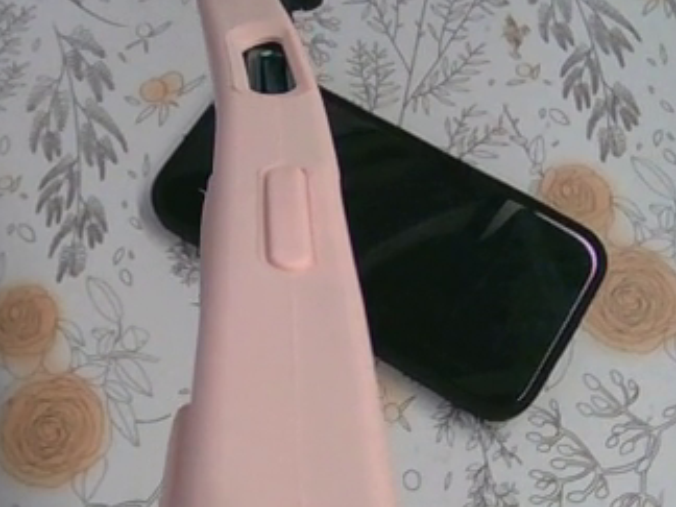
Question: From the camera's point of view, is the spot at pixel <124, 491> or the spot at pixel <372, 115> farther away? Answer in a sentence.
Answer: In terms of distance to the camera, between the spot at pixel <372, 115> and the spot at pixel <124, 491> the larger belongs to the spot at pixel <372, 115>.

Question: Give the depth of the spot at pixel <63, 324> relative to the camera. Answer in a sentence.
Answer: In this image, the depth of the spot at pixel <63, 324> is roughly 0.312 metres.

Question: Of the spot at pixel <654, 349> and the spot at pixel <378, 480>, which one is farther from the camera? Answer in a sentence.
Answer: In terms of distance to the camera, between the spot at pixel <378, 480> and the spot at pixel <654, 349> the larger belongs to the spot at pixel <654, 349>.

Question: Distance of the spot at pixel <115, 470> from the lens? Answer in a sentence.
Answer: The range from the camera to the spot at pixel <115, 470> is 0.293 metres.

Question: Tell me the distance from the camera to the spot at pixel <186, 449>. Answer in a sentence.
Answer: Looking through the camera, the spot at pixel <186, 449> is about 0.065 metres away.

